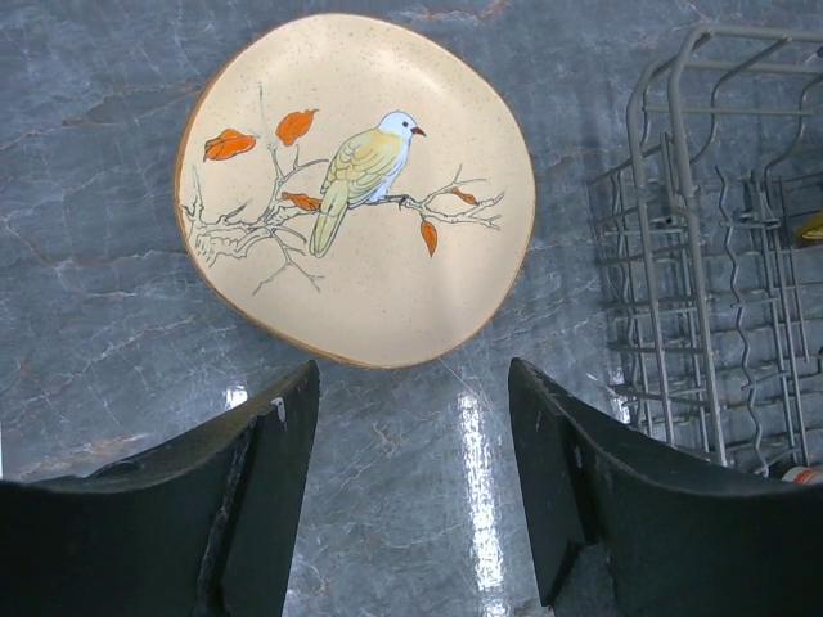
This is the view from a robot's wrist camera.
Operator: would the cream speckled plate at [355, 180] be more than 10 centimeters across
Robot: yes
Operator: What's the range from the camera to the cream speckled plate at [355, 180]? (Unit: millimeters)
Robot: about 297 millimeters
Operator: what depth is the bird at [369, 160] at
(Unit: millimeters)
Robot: about 300 millimeters
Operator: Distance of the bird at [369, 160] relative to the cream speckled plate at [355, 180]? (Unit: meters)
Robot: about 0.016 meters
